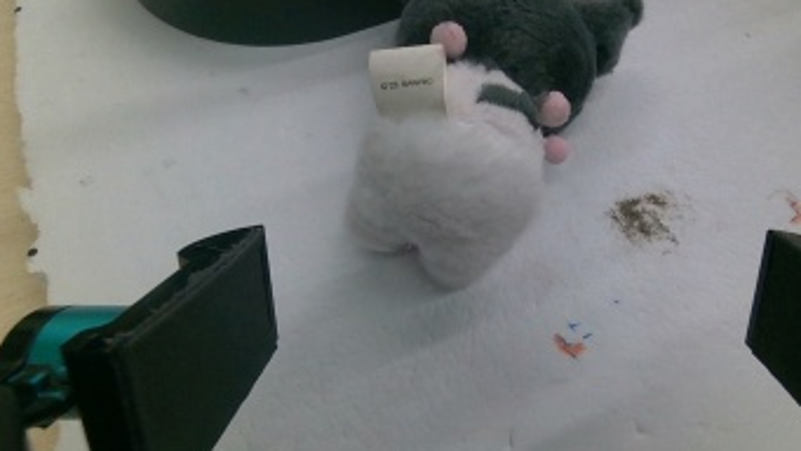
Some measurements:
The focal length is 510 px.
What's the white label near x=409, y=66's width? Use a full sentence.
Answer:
The white label near x=409, y=66 is roughly 0.6 inches across.
